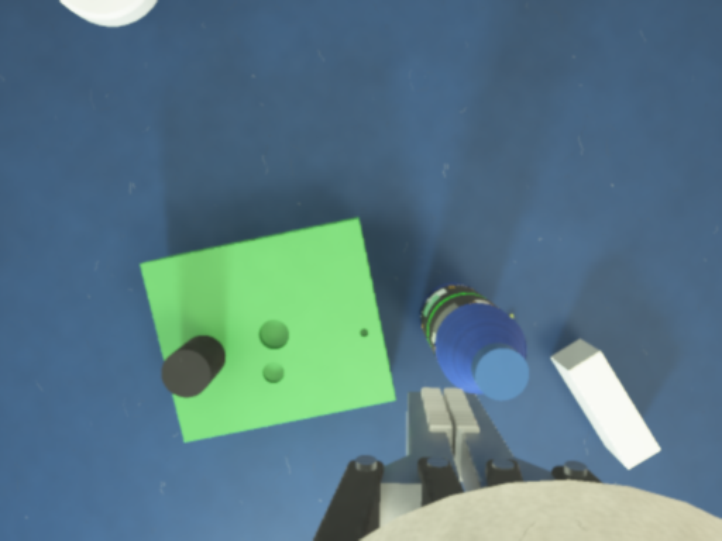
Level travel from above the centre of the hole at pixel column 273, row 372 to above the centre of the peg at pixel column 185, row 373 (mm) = 54 mm
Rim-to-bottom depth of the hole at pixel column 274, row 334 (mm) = 9 mm
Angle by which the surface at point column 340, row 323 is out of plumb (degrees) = 90°
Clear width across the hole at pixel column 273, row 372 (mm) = 16 mm
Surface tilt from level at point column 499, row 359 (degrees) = 0°
